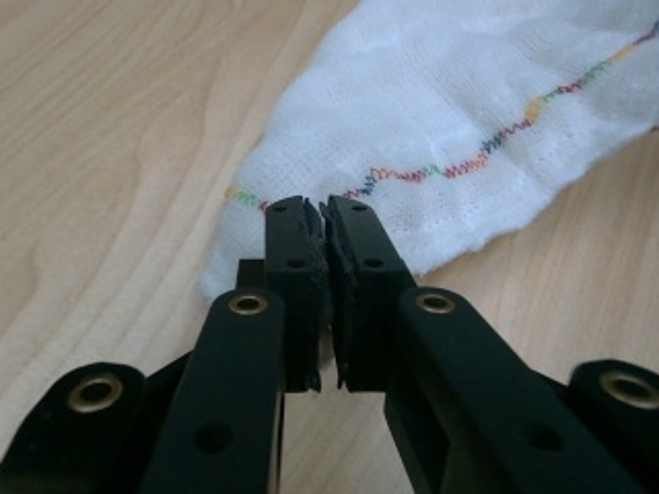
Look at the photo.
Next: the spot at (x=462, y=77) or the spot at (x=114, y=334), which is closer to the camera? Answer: The spot at (x=114, y=334)
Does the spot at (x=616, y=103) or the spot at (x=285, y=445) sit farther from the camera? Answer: The spot at (x=616, y=103)
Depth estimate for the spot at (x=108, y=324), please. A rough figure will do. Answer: 13 cm
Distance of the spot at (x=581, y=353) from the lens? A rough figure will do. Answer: 14 cm
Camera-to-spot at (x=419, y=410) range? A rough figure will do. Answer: 8 cm
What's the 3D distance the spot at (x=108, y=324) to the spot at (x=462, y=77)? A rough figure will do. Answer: 16 cm
